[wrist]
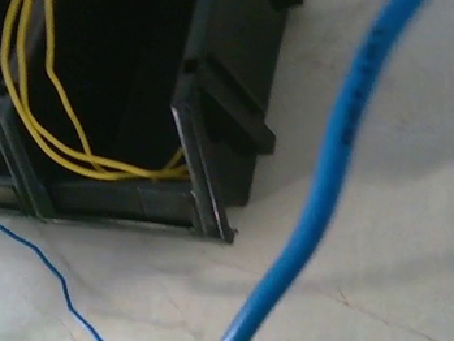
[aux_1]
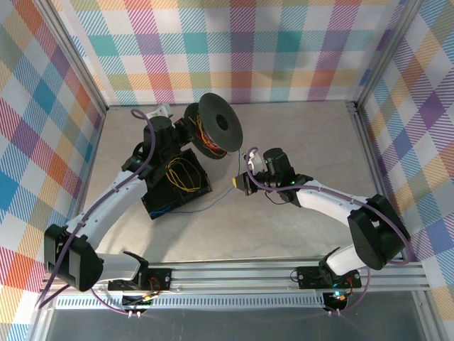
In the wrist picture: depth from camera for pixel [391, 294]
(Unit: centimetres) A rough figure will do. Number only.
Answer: 21
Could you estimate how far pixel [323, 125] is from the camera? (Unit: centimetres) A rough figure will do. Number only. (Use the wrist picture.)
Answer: 25
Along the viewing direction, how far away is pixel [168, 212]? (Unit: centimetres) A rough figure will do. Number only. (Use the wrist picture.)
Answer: 23
